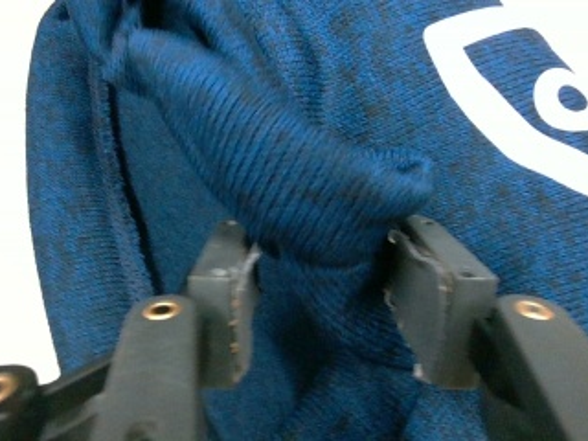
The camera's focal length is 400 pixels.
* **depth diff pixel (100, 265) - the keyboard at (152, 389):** not in this picture
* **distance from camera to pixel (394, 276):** 0.09 m
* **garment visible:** 1
